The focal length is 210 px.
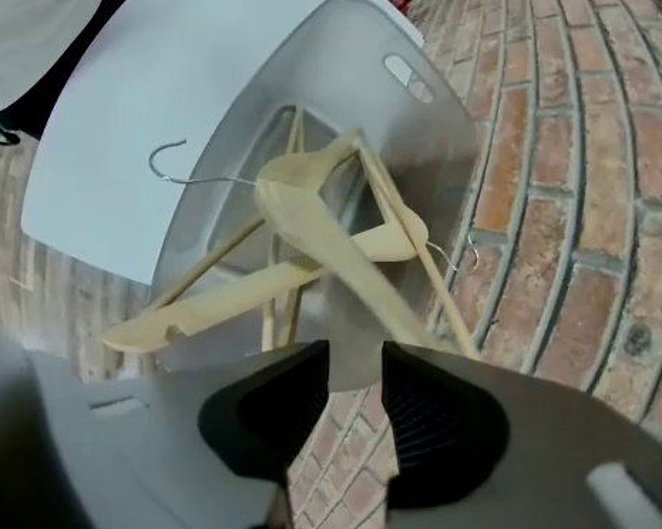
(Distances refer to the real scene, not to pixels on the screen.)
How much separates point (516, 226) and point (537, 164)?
81 mm

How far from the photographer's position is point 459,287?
227 millimetres

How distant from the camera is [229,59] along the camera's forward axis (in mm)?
252

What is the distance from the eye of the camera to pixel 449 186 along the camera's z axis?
0.263 m

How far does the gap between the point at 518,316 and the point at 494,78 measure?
1.180ft

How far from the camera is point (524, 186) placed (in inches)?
6.76

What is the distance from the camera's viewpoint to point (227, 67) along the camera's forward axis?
0.842 feet

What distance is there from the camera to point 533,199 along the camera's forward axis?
0.163m

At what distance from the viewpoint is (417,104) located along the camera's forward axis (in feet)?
0.712

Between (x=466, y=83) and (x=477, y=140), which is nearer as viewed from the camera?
(x=477, y=140)

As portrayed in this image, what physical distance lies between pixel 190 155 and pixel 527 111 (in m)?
0.490

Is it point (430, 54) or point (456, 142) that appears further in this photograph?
point (430, 54)

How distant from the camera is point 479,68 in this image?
0.231 m

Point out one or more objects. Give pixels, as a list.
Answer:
- top hanger (323, 219)
- container (338, 34)

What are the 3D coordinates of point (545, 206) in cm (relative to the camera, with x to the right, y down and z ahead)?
(21.9, -5.4, 15.1)

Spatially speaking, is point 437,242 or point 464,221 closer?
point 464,221

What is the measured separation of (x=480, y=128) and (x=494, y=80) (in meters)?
0.105

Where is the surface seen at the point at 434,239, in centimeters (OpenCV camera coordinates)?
(14.1, -3.2, 26.9)
